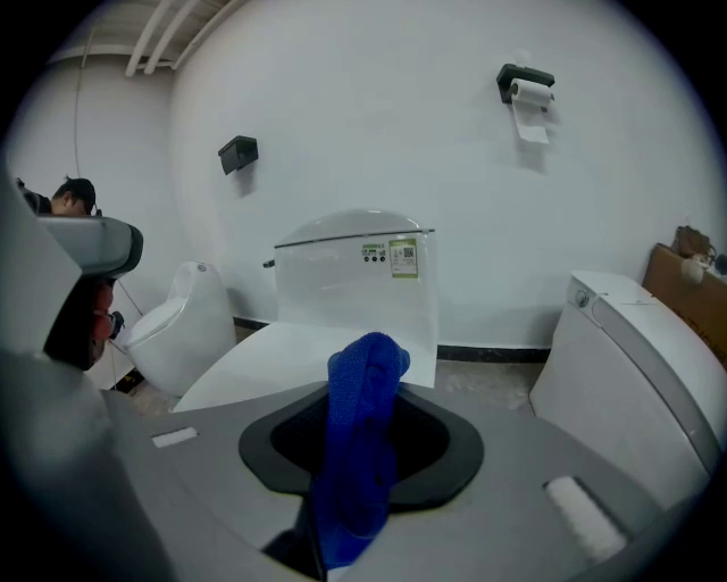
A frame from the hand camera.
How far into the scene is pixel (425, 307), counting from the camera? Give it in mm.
306 mm
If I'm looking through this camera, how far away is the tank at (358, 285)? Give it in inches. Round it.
14 in
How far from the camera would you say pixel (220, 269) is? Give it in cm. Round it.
100 cm
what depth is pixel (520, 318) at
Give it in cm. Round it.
55 cm
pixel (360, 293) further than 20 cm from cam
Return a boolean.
true
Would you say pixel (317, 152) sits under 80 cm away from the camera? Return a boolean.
true
